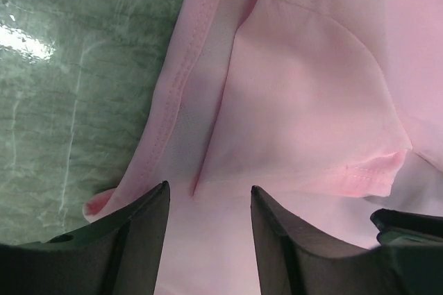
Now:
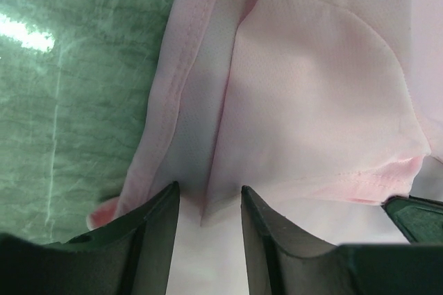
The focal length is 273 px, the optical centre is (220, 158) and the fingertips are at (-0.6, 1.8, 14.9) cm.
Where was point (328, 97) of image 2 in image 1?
[317, 96]
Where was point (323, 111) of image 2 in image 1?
[313, 108]
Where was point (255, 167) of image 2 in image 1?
[248, 160]
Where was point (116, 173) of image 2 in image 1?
[125, 164]
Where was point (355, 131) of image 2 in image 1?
[343, 128]
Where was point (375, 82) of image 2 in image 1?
[359, 83]
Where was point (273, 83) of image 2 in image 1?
[267, 82]
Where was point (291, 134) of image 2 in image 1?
[283, 129]
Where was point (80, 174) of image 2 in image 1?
[94, 164]
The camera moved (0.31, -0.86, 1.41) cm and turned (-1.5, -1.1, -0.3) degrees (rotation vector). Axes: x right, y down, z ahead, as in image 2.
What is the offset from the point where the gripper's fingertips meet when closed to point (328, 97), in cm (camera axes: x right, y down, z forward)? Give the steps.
Same point in image 1: (317, 96)
Lens distortion: small
Corrected for the turn = (317, 96) rotated by (1.5, 1.1, 0.3) degrees = (324, 88)
Disparity in y = 88 - 97 = -9 px, too small to triangulate
Estimated depth ≈ 14.6 cm
Right of the camera = (x - centre x) · depth / focal length = (328 - 220) · 14.6 / 273 = 5.8 cm
Down from the camera = (y - centre y) · depth / focal length = (97 - 158) · 14.6 / 273 = -3.3 cm
Offset = (right, down, depth) - fingertips = (5.8, -3.3, 14.6) - (-0.6, 1.8, 14.9) = (6.4, -5.1, -0.3) cm
Would closing now pinch that exact spot? no
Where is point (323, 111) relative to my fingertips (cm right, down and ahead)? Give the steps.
Same point in image 1: (313, 108)
Lens distortion: small
Corrected for the turn = (313, 108) rotated by (1.5, 1.1, 0.3) degrees = (320, 101)
Disparity in y = 101 - 111 = -10 px
Pixels from centre = 101 - 158 = -57 px
Depth = (focal length · move down - pixels from centre · move ahead) / disparity = (273 · (-0.86) - (-57) · 1.41) / (-10) = (-234.78 - (-80.37)) / (-10) = -154.41 / (-10) = 15.4 cm
Right of the camera = (x - centre x) · depth / focal length = (323 - 220) · 15.4 / 273 = 5.8 cm
Down from the camera = (y - centre y) · depth / focal length = (111 - 158) · 15.4 / 273 = -2.7 cm
Offset = (right, down, depth) - fingertips = (5.8, -2.7, 15.4) - (-0.6, 1.8, 14.9) = (6.4, -4.5, 0.5) cm
Would closing now pinch that exact spot? no
